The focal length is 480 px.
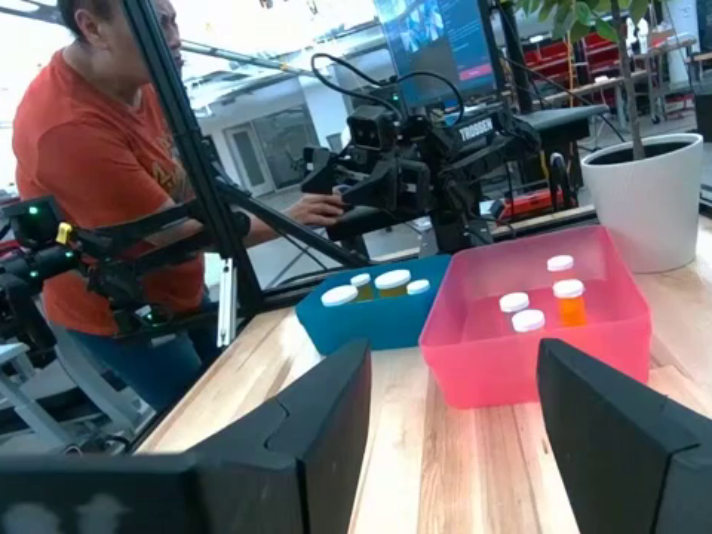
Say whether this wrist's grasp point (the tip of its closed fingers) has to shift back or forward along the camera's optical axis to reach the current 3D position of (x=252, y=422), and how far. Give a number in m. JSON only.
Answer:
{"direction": "back", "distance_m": 0.040}

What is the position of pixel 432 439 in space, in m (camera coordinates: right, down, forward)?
(0.066, 0.147, 0.398)

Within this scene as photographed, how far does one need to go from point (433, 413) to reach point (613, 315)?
8.77 inches

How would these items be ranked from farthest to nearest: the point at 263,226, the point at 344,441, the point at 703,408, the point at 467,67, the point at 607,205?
the point at 467,67
the point at 263,226
the point at 607,205
the point at 703,408
the point at 344,441

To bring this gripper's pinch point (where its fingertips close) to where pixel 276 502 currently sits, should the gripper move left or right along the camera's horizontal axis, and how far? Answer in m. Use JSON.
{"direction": "left", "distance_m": 0.030}

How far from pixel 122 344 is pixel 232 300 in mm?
273

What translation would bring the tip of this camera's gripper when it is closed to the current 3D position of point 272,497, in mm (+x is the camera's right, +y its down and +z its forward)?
(-30, 7, -54)

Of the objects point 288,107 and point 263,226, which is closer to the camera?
point 263,226

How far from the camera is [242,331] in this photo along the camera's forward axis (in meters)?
0.817

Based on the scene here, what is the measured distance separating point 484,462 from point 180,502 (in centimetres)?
35.9

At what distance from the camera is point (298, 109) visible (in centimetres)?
465.6

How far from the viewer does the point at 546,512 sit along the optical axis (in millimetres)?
292

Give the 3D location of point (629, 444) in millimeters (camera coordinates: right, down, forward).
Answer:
(37, 24, 61)

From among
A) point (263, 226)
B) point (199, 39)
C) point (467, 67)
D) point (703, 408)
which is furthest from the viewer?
point (199, 39)

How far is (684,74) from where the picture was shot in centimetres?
421.1

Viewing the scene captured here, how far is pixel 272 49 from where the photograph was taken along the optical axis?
4.528 meters

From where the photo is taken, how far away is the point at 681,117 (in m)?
4.376

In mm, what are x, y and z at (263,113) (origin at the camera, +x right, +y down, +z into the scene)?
(-870, -1462, 4615)

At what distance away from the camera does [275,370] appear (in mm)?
635

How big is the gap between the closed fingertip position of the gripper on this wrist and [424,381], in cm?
39.7

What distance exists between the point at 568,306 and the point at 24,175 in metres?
0.847

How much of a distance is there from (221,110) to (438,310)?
14.917ft

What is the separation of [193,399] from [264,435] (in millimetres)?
618

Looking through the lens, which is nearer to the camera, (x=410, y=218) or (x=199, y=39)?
(x=410, y=218)

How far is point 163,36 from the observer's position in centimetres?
72.3

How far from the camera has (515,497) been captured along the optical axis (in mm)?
311

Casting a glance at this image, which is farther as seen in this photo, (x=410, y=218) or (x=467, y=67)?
(x=467, y=67)
